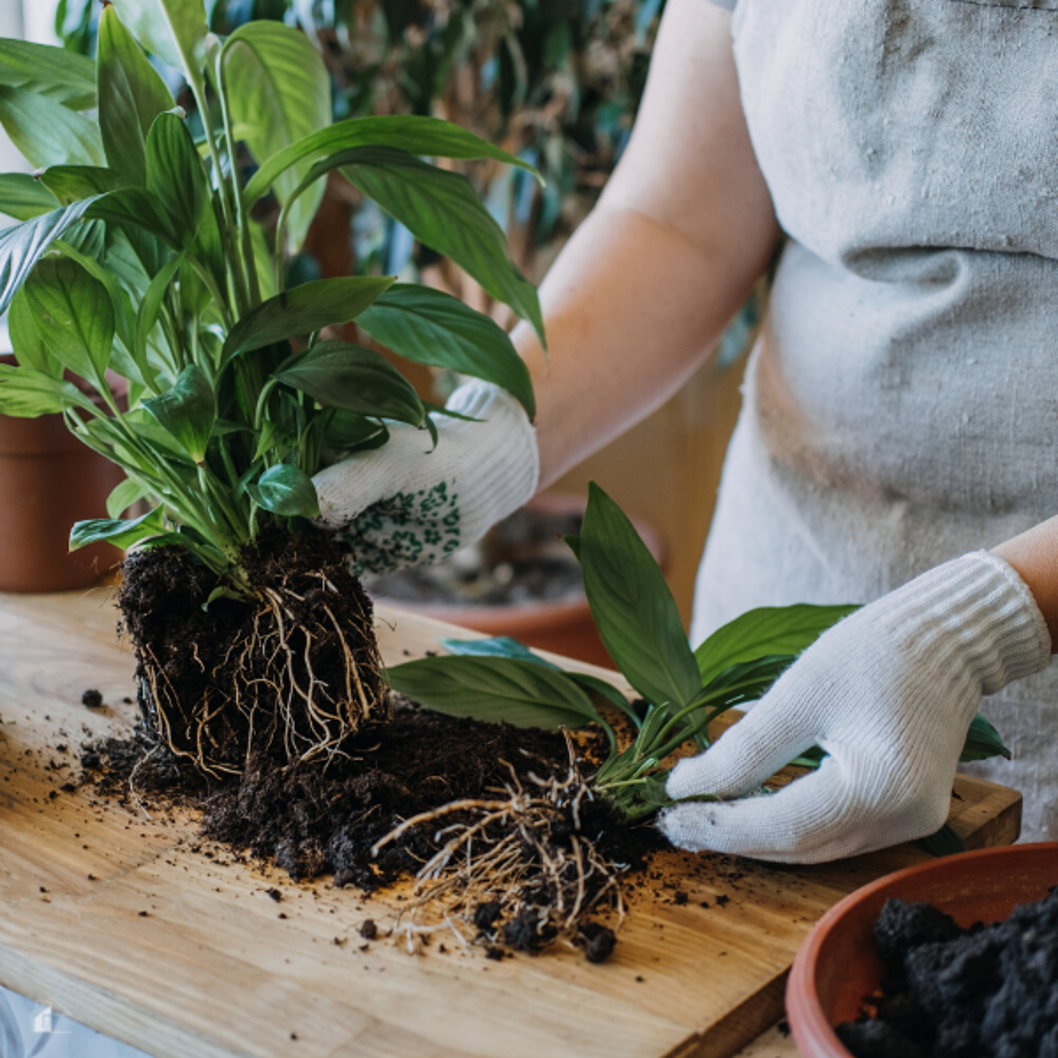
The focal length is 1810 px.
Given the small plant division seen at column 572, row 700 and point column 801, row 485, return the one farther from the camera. point column 801, row 485
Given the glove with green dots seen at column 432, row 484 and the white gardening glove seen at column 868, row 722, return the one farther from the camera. the glove with green dots
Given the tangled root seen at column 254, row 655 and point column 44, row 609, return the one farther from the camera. point column 44, row 609
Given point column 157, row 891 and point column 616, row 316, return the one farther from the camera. point column 616, row 316
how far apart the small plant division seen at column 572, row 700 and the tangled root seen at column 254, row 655 6.0 in
